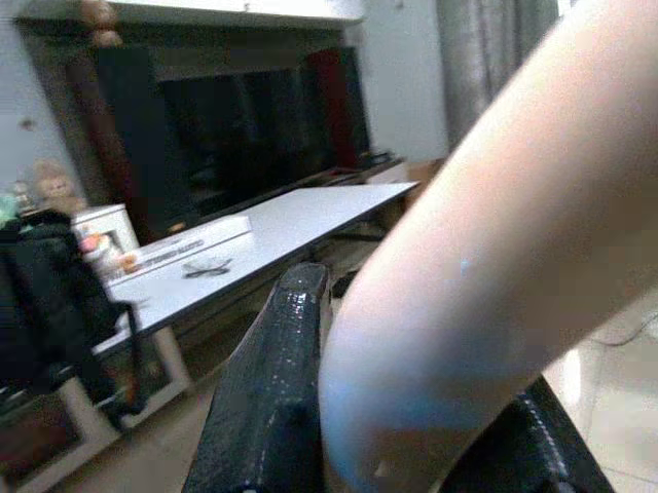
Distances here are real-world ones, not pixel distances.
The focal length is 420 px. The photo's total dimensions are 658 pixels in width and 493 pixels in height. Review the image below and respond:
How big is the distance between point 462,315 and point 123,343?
85.2cm

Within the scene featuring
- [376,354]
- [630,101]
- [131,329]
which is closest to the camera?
[630,101]

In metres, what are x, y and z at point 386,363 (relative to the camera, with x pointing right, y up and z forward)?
(0.009, -0.020, 0.070)

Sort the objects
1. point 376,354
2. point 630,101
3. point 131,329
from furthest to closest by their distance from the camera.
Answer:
point 131,329, point 376,354, point 630,101

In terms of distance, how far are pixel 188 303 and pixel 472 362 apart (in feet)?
3.07

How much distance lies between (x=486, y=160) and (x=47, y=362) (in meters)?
0.79

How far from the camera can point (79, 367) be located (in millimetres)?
675

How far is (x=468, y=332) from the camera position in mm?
63

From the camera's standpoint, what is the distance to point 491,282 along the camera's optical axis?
0.06 meters

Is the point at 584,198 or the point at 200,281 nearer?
the point at 584,198

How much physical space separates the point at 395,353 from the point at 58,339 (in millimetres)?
742

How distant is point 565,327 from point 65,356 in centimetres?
77.7

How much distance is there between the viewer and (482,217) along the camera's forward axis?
0.06 m

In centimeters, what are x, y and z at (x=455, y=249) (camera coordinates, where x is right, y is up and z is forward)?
(1.9, -0.1, 6.3)

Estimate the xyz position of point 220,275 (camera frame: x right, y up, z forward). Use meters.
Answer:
(-0.274, -0.086, 1.060)

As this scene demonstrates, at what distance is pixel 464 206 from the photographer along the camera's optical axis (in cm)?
6.3

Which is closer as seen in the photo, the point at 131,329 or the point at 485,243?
the point at 485,243

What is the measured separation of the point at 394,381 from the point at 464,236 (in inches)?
1.04

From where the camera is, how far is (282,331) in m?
0.07

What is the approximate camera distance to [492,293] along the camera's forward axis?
61mm

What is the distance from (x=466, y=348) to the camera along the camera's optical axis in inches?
2.53

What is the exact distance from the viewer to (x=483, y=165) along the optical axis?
6.2cm
